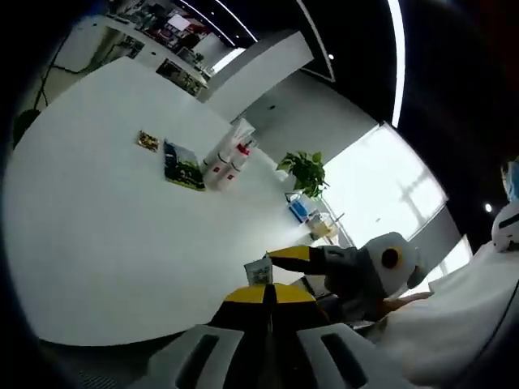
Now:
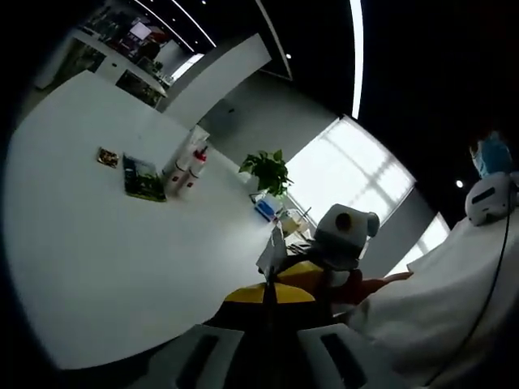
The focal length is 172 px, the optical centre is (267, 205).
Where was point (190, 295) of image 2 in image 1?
[218, 286]
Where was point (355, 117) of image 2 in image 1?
[395, 125]
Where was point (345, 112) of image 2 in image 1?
[386, 119]
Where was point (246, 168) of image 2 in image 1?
[284, 167]
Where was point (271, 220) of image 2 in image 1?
[303, 222]
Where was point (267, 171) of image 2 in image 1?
[304, 171]
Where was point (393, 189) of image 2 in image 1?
[425, 205]
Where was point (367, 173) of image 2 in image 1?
[402, 185]
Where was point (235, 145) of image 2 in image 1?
[274, 142]
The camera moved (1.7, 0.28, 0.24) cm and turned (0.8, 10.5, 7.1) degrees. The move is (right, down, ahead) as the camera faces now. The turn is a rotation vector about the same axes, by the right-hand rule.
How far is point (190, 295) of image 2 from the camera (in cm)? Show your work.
Match in image 1: (218, 286)
Lens distortion: too large to triangulate
Depth ≈ 23.2 cm
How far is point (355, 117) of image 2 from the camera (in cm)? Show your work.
Match in image 1: (395, 125)
Lens distortion: too large to triangulate
Depth ≈ 206.9 cm
